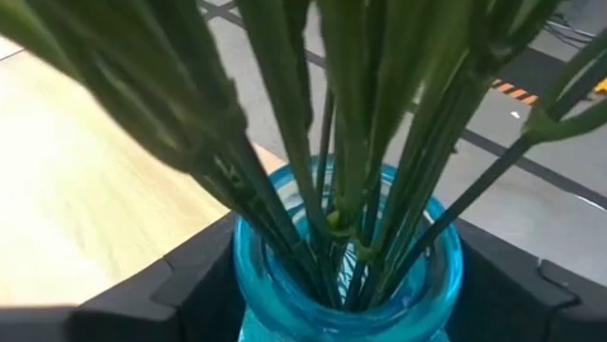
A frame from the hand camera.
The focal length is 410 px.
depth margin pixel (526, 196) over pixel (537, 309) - 1568 mm
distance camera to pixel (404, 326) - 80 mm
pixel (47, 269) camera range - 203 mm
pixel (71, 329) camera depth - 35 mm
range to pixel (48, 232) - 216 mm
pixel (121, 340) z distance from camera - 44 mm
